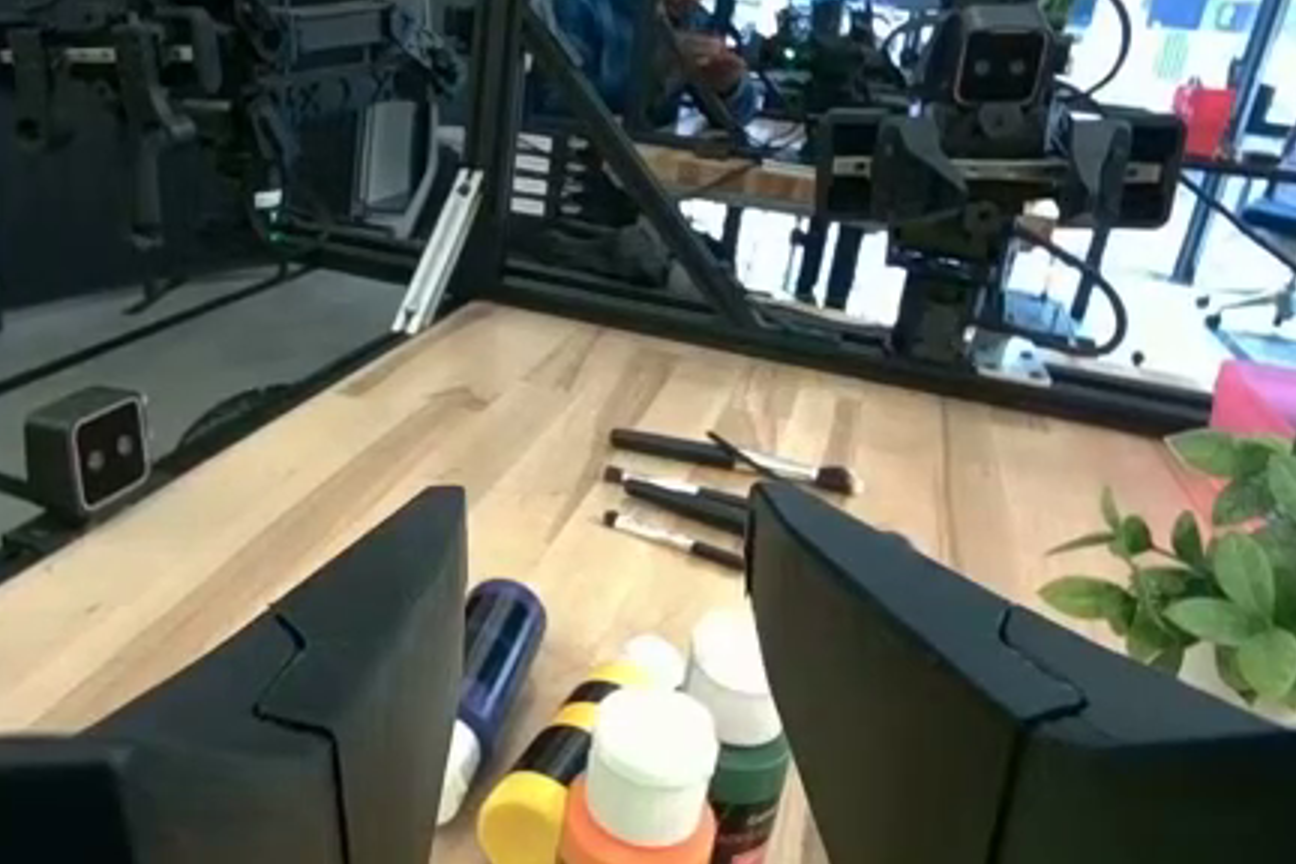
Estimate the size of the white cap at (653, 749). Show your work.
Physical span ≈ 3.2 cm
Opposite edges: (631, 844), (667, 692)
Span in the image = √((667 − 631)² + (844 − 692)²) = 156 px
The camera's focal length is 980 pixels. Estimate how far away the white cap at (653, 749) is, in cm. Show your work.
Depth = focal length × physical span / span in the image = 980 × 3.2 / 156 = 20.1 cm
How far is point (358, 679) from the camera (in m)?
0.07
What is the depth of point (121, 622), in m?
0.38
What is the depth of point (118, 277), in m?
3.31
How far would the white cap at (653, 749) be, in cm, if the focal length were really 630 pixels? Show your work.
Depth = focal length × physical span / span in the image = 630 × 3.2 / 156 = 12.9 cm
